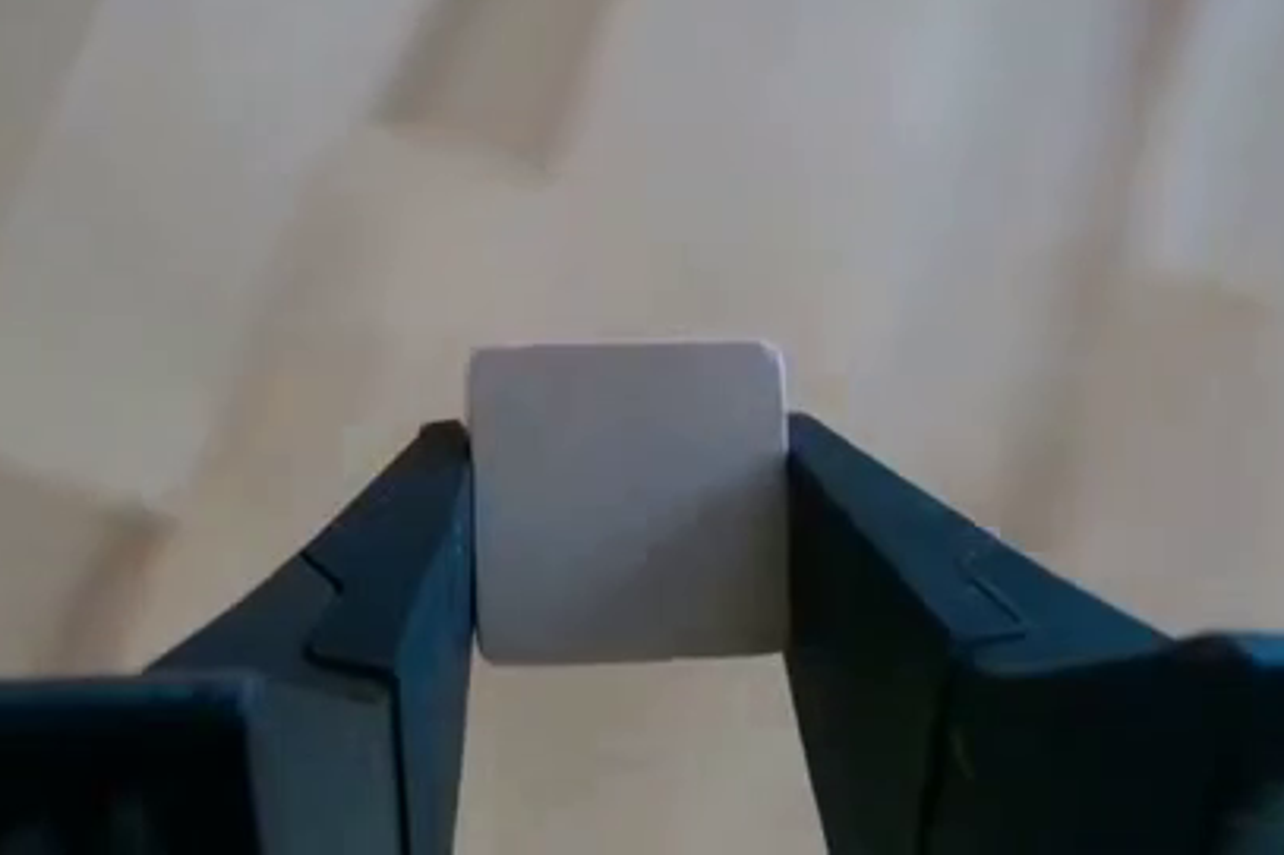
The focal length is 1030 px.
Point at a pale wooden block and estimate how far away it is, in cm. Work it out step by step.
Position in the image: (632, 440)
Edges: (625, 344), (632, 656)
Span in the image = sqrt((632 - 625)**2 + (656 - 344)**2) = 312 px
Real span ~ 2.9 cm
Distance from the camera = focal length * real span / span in the image = 1030 * 2.9 / 312 = 9.6 cm
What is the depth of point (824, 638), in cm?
8.1
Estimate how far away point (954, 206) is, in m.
0.17
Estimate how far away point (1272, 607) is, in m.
0.16
